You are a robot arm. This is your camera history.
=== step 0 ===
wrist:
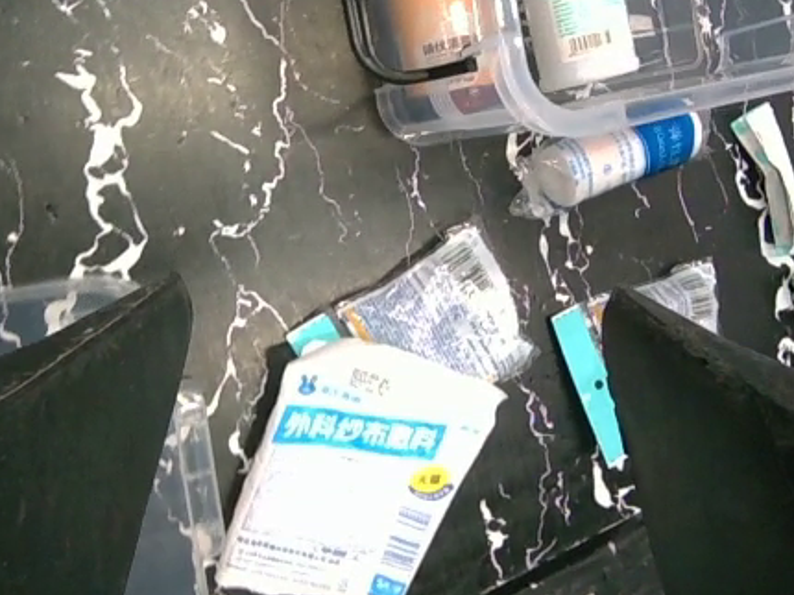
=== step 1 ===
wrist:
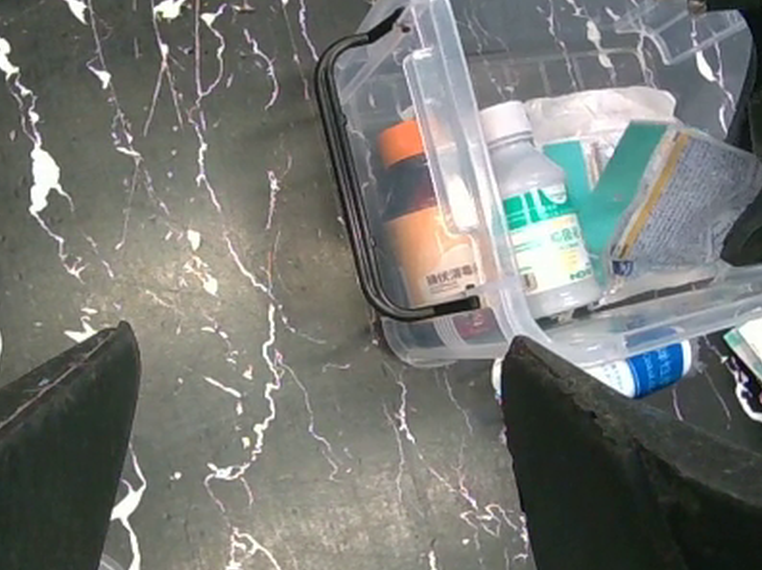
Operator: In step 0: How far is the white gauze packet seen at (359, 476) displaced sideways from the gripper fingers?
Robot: 1.5 cm left
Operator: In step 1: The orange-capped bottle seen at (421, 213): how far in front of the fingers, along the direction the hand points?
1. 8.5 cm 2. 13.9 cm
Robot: 2. 13.9 cm
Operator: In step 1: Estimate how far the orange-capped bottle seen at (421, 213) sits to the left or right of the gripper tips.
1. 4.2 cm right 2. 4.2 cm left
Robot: 1. 4.2 cm right
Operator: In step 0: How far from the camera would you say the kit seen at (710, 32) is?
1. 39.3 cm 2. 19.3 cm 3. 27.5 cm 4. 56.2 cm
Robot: 1. 39.3 cm
